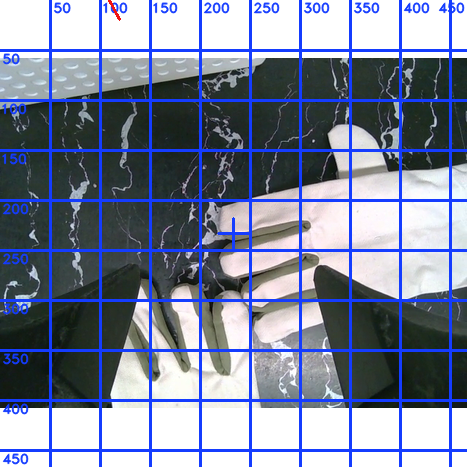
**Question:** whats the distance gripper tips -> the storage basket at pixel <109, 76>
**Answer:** 182 millimeters

